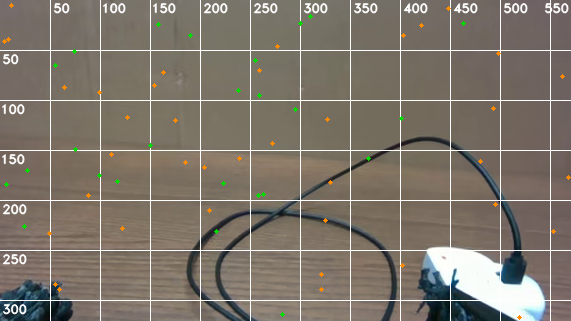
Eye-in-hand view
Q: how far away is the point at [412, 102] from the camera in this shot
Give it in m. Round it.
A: 0.60
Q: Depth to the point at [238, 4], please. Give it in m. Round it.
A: 0.55
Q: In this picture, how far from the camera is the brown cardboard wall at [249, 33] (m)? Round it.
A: 0.57
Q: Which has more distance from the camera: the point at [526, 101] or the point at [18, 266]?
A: point at [526, 101]
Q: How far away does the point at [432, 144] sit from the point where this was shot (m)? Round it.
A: 0.62
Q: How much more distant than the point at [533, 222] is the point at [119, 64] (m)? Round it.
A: 0.09
